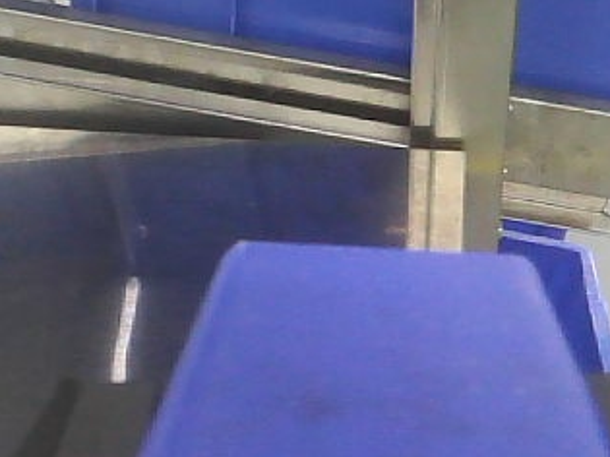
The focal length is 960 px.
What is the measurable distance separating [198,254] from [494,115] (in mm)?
213

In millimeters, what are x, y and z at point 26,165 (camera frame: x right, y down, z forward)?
(-173, -40, 611)

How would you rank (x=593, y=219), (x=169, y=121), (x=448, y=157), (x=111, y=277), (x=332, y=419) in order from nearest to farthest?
(x=332, y=419) → (x=111, y=277) → (x=448, y=157) → (x=169, y=121) → (x=593, y=219)

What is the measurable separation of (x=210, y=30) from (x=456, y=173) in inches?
8.49

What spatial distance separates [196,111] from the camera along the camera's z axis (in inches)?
25.42

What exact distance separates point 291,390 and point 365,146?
54.1cm

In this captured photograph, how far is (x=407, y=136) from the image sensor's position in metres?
0.634

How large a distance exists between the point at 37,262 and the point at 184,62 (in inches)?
8.29

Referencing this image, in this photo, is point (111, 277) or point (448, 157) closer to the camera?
point (111, 277)

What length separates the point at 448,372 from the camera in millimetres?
92

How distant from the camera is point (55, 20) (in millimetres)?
667

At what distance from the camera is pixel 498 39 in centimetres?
57.5

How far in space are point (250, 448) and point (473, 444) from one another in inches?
0.75

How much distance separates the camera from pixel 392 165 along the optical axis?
60.2cm

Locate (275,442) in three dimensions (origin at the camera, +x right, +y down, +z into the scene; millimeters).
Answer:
(-2, 18, 84)

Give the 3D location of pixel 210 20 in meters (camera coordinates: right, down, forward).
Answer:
(-0.067, -0.148, 0.681)

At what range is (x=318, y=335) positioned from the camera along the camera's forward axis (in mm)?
98

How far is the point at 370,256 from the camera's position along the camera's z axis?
114mm

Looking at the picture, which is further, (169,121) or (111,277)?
(169,121)

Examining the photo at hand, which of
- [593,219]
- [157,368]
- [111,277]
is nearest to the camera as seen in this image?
[157,368]

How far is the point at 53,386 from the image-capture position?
1.436 feet

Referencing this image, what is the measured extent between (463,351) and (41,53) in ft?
2.082
